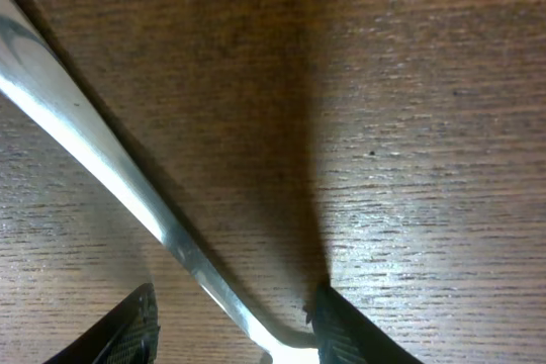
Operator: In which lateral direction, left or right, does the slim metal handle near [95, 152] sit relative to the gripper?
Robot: left
